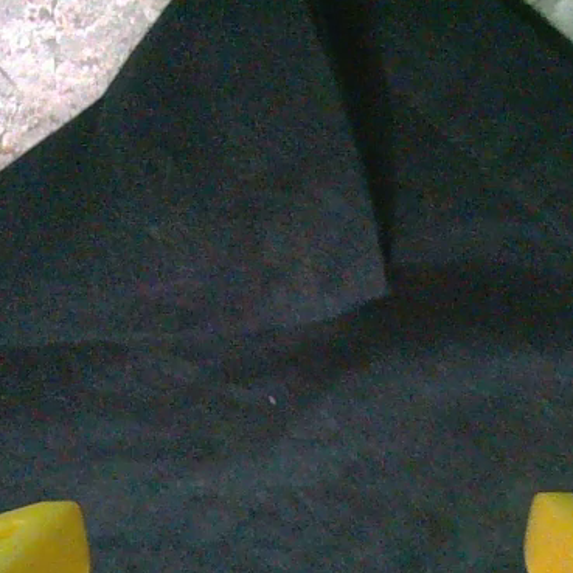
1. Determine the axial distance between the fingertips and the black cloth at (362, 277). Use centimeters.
Around 4.7 centimeters forward.
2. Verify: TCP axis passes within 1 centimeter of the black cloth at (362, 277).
no
